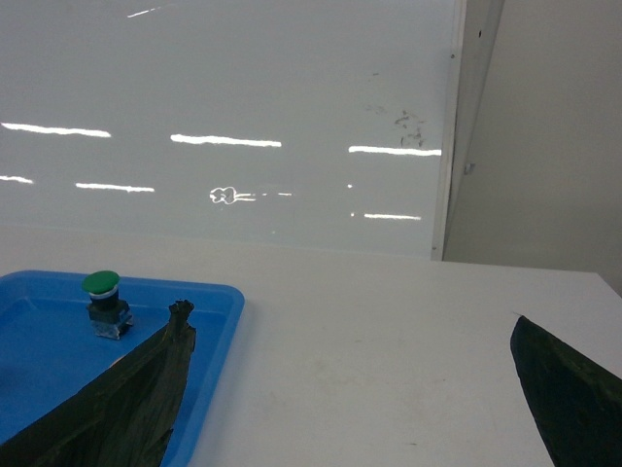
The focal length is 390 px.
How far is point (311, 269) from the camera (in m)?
0.602
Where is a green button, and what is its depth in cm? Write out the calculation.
Position in the image: (98, 282)
Opposite edges: (82, 282), (118, 282)
Apparent size = 118 - 82 = 36 px
True size: about 3.8 cm
Depth = focal length * true size / apparent size = 390 * 3.8 / 36 = 41.2 cm
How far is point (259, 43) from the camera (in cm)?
61.4
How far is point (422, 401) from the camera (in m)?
0.403
